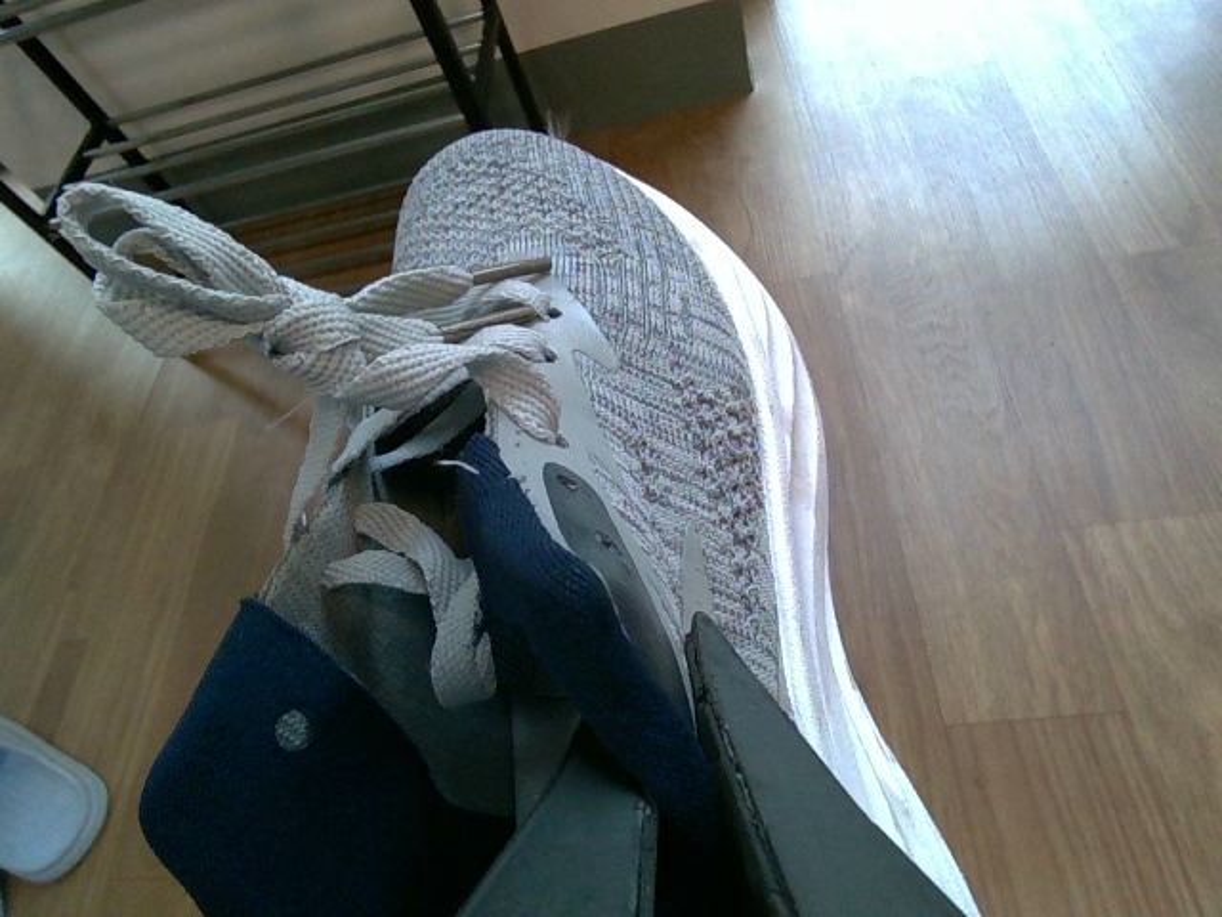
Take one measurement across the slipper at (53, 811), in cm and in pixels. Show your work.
Actual size ≈ 11.1 cm
Endpoints: (53, 749), (53, 879)
Size in pixels = 879 − 749 = 130 px
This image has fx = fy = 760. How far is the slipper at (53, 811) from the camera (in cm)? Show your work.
Distance = focal length × actual size ÷ size in pixels = 760 × 11.1 ÷ 130 = 64.9 cm
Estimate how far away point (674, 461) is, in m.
0.138
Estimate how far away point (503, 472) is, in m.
0.087
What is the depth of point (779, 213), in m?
0.814
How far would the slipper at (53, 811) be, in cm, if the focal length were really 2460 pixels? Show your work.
Distance = focal length × actual size ÷ size in pixels = 2460 × 11.1 ÷ 130 = 210.0 cm
